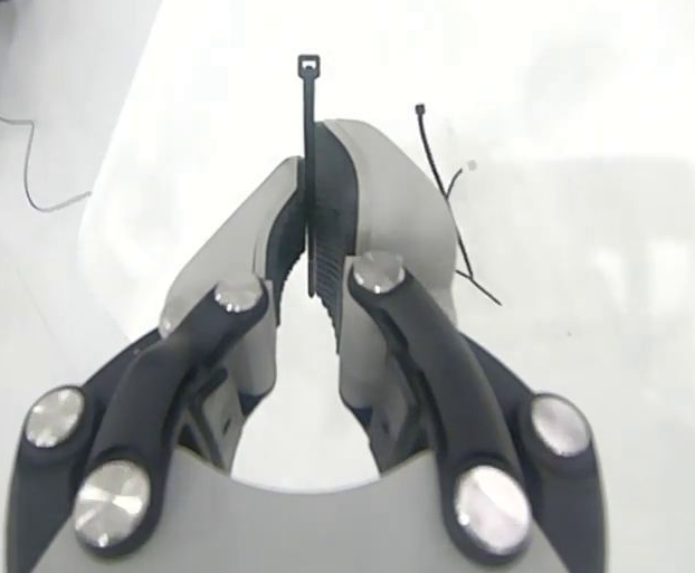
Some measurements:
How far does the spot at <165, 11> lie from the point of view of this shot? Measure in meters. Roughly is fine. Approx. 0.36 m
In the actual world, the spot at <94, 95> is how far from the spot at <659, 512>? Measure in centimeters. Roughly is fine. Approx. 178 cm
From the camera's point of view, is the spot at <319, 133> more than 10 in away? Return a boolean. False
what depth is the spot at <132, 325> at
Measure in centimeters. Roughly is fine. Approx. 43 cm
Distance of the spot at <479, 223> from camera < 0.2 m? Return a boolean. False
